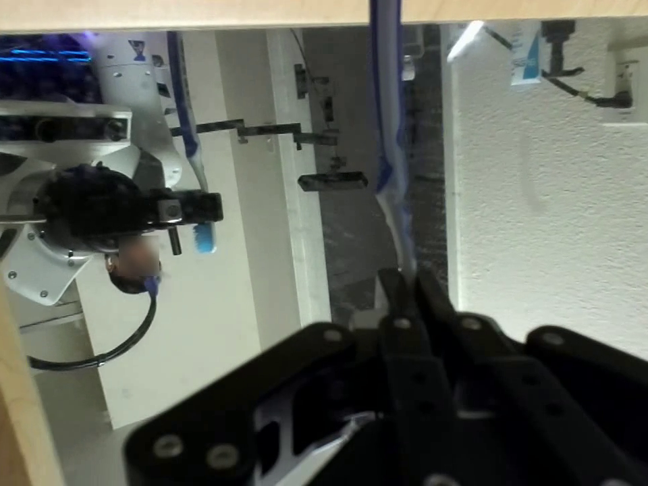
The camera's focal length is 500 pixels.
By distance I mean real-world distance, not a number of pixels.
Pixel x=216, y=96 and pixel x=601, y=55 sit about 1.79 m from each other.
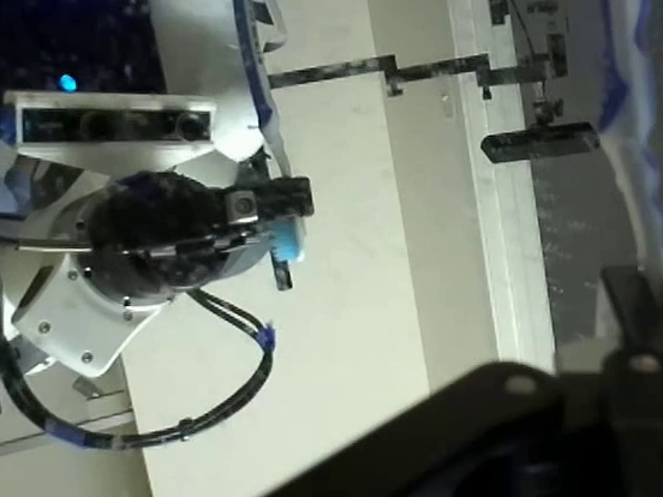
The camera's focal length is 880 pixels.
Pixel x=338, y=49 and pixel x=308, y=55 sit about 0.08 m from each other.
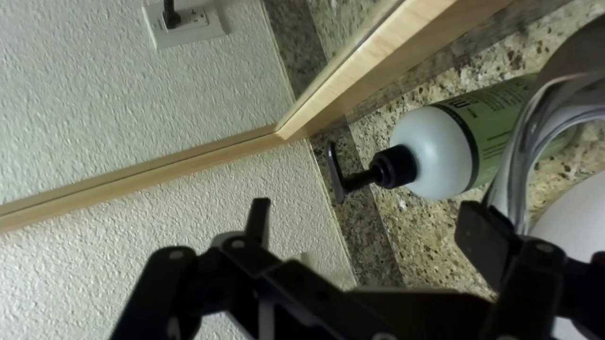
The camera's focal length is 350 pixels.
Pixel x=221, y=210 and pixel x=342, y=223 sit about 0.20 m from each other.
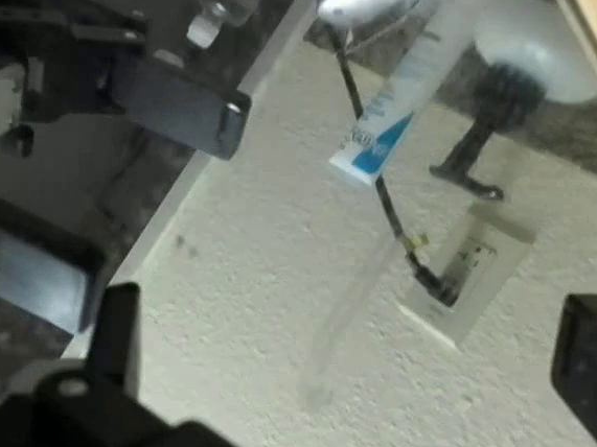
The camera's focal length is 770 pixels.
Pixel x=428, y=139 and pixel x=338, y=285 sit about 0.18 m from each other.
